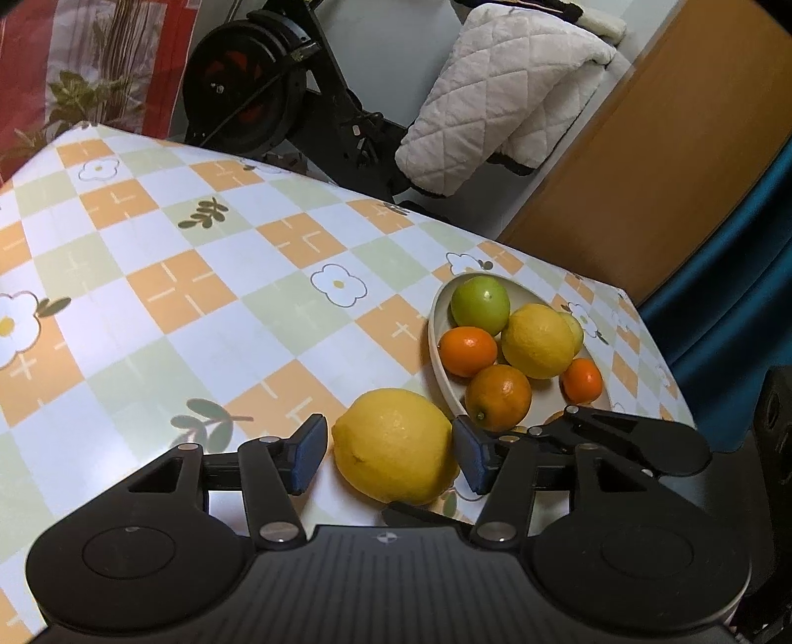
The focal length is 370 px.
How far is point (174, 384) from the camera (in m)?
0.17
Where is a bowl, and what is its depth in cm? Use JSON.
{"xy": [438, 342], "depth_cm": 25.1}
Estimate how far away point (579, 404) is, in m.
0.29
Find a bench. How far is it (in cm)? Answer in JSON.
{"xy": [198, 317], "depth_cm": 20.0}
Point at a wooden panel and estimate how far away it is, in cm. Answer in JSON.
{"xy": [644, 149], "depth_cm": 45.2}
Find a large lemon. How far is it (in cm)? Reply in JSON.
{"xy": [395, 445], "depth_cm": 15.1}
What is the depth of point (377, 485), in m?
0.15
